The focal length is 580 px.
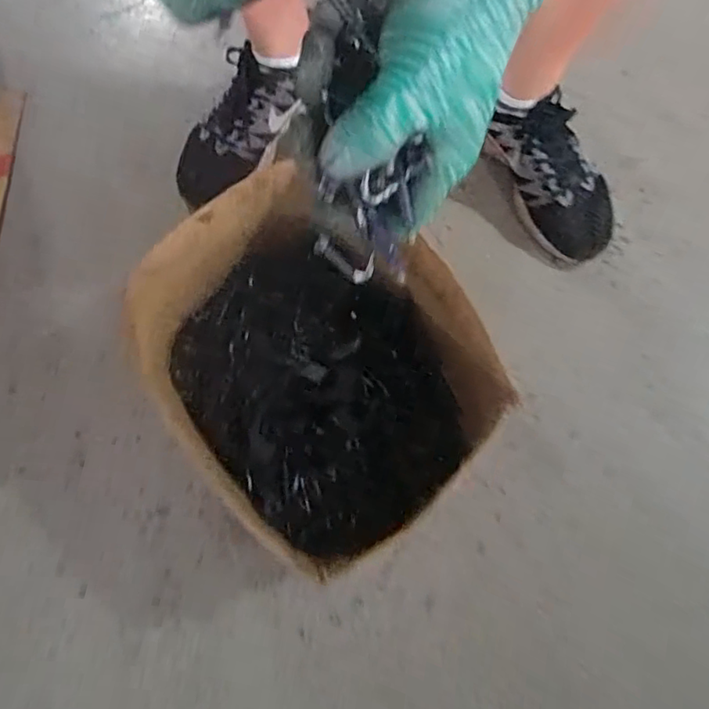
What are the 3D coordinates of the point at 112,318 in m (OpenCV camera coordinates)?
(-0.308, -0.046, 0.733)

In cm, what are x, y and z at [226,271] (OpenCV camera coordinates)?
(-14.8, -9.5, 66.8)

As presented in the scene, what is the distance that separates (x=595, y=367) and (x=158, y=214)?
59.1cm

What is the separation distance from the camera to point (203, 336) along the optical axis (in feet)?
2.159

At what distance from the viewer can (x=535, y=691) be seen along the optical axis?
0.590 metres

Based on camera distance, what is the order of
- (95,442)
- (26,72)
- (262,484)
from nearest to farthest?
(262,484) < (95,442) < (26,72)

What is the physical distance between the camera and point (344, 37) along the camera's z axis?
0.872ft

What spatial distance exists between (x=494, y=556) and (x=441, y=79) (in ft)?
1.771

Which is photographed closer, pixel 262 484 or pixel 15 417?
pixel 262 484

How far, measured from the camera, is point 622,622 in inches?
23.38

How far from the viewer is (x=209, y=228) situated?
22.98 inches

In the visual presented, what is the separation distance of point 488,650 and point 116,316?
58.6cm

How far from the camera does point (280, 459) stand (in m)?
0.613

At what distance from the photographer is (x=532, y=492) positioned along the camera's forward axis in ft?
2.160

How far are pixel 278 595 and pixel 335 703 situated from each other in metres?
0.123

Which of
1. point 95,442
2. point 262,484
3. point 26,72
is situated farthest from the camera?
point 26,72

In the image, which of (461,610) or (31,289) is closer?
(461,610)

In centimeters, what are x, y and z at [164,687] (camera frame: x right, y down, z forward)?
(-20.2, 35.5, 61.6)

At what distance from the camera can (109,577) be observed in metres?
0.652

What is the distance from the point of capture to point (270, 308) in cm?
65.4

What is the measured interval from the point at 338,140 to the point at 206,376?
0.435 metres

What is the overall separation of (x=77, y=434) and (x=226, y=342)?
219 millimetres

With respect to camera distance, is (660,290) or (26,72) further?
(26,72)
